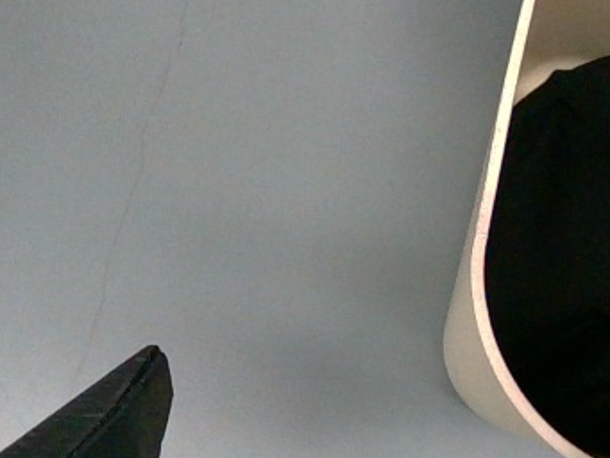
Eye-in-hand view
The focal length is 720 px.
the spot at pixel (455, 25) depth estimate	0.44 meters
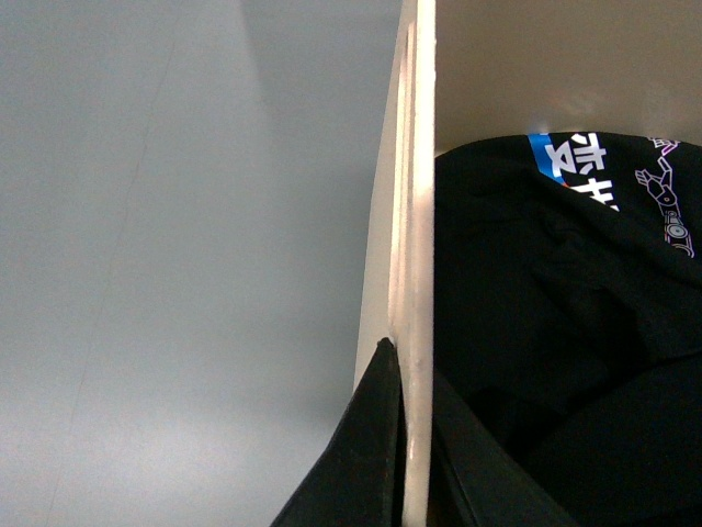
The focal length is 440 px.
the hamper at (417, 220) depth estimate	0.07 meters
